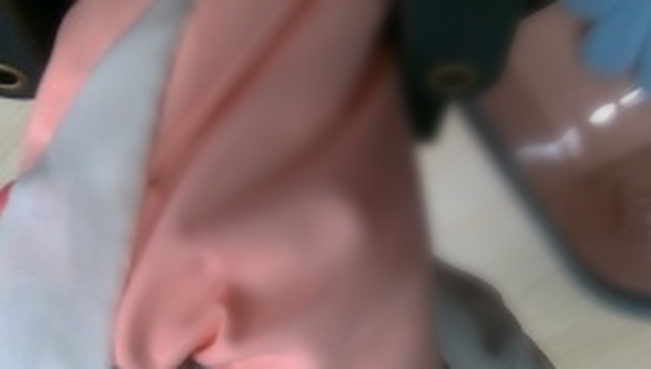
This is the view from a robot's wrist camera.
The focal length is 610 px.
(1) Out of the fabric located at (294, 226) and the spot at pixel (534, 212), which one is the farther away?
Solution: the spot at pixel (534, 212)
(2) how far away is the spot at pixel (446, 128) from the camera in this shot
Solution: 29.2 cm
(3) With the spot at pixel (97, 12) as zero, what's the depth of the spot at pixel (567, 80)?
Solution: 19.8 cm
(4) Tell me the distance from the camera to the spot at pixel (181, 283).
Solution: 6.3 cm
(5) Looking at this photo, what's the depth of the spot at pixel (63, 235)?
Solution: 6.3 cm
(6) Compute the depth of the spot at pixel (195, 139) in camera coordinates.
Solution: 6.6 cm
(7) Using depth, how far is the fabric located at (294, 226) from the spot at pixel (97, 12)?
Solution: 3.3 cm
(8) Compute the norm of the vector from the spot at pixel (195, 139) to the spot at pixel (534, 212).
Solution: 16.7 cm
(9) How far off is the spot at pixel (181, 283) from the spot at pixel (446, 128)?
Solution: 24.3 cm
